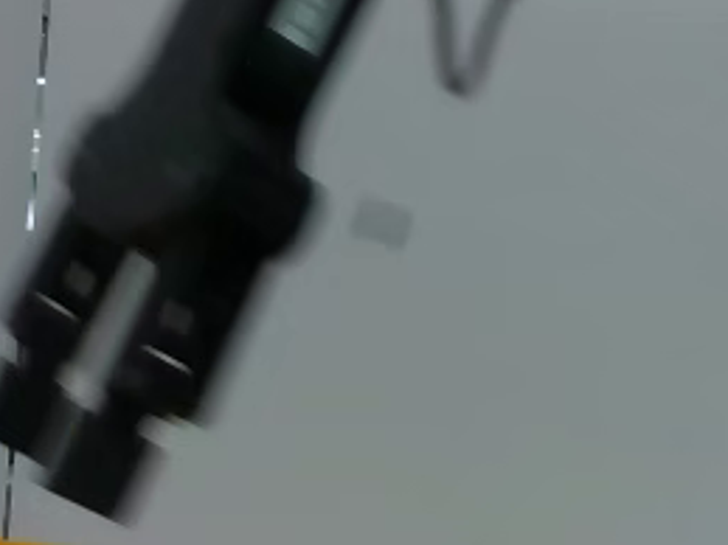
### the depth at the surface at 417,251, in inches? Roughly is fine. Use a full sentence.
The camera is separated from the surface at 417,251 by 34 inches.

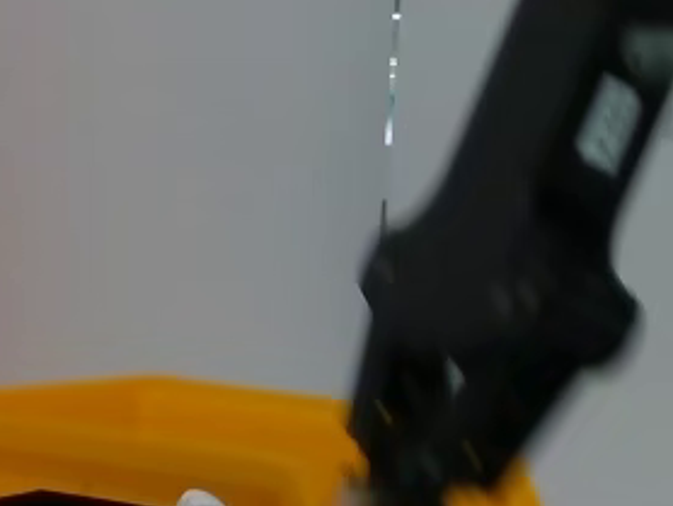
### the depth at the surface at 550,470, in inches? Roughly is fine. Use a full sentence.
The camera is separated from the surface at 550,470 by 35 inches.

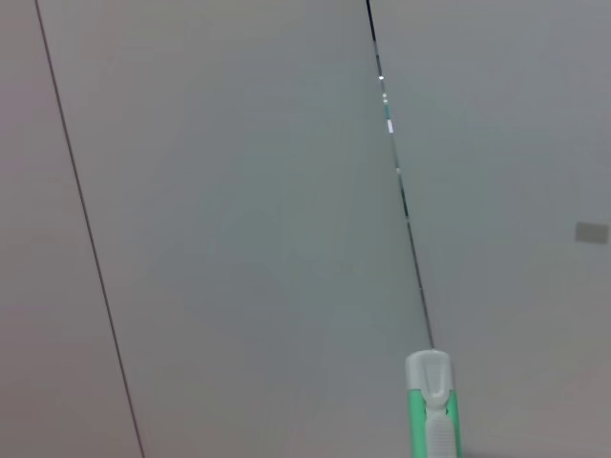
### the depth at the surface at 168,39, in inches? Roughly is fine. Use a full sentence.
The camera is separated from the surface at 168,39 by 19 inches.

